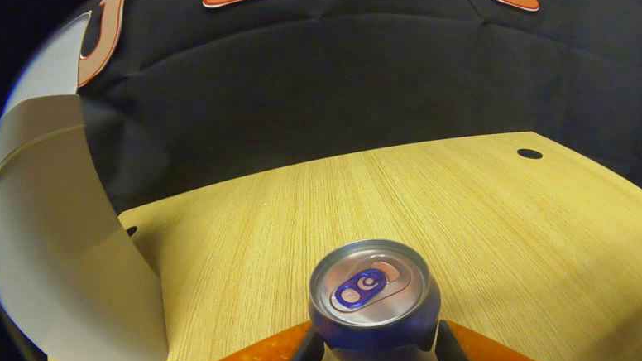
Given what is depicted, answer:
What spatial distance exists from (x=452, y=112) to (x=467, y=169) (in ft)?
0.614

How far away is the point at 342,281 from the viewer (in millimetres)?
110

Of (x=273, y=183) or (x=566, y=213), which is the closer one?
(x=566, y=213)

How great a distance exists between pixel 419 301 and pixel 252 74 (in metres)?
0.515

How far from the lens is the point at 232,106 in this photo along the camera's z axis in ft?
1.690

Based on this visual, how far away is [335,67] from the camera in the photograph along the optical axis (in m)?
0.470

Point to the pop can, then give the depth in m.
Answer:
(376,311), 0.093 m

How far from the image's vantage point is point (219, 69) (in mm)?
460

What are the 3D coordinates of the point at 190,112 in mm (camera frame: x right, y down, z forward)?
(-286, -173, 509)

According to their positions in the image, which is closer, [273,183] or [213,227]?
[213,227]

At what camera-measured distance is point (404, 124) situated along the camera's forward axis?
550mm

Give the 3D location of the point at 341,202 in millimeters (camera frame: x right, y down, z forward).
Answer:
(32, 39, 414)

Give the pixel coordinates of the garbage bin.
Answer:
(64,246)

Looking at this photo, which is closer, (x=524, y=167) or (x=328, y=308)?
(x=328, y=308)

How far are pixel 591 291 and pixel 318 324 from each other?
0.906 ft

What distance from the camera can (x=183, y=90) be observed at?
476 millimetres

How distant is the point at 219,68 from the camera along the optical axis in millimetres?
458

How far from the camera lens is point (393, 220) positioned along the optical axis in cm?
33.9

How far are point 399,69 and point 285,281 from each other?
46.5 centimetres

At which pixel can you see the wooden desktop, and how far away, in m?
(527, 246), 0.228 m
